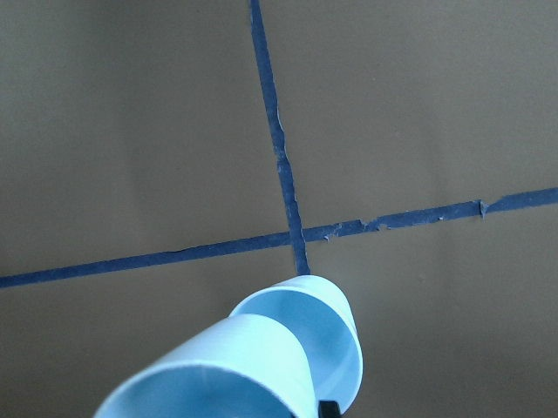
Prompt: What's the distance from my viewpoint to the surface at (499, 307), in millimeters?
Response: 262 mm, roughly.

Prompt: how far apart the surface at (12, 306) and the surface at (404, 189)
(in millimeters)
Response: 344 mm

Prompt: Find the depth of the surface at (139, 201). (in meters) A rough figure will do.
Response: 0.32 m or so.

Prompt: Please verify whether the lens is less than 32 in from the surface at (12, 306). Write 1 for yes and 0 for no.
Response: 1

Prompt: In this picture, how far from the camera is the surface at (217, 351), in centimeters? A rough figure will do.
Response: Its depth is about 14 cm.

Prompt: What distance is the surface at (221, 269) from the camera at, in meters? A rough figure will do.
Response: It's roughly 0.31 m from the lens.

